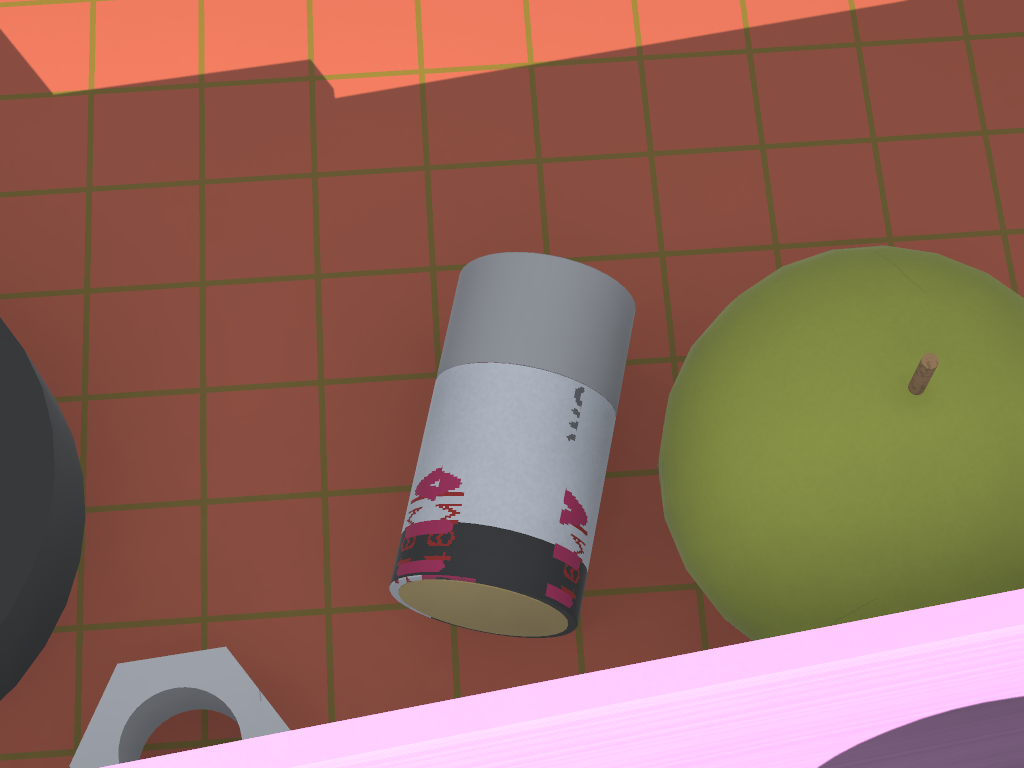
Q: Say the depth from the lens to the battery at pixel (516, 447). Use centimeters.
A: Approximately 31.1 cm.
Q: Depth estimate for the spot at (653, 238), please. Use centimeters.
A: It's 36.3 cm away.
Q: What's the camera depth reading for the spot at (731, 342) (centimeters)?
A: Estimated at 29.4 cm.
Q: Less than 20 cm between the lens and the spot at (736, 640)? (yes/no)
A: no
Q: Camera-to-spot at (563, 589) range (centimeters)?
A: Around 30.9 cm.
